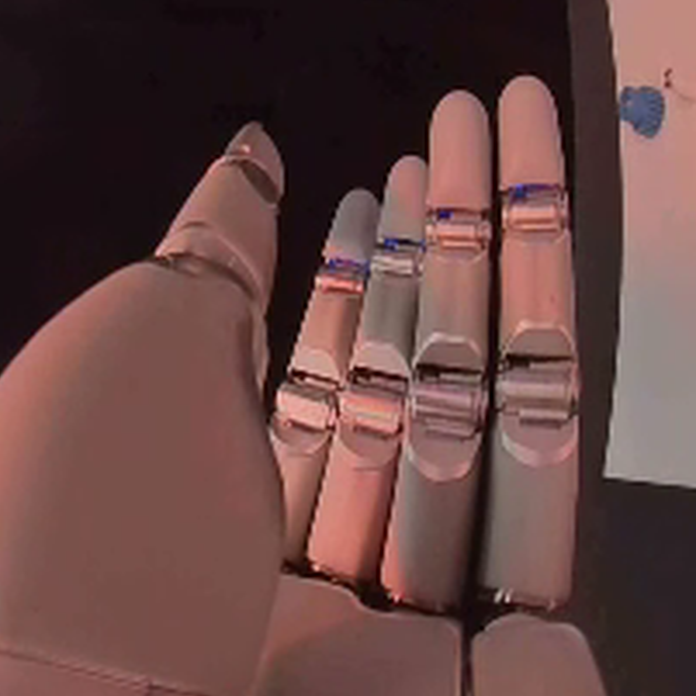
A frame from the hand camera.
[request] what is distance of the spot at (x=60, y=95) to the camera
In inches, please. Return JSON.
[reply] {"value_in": 25.0}
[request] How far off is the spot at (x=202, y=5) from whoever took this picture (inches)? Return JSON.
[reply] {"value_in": 26.2}
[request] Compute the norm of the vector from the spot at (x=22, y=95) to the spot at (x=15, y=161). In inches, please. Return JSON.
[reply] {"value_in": 4.4}
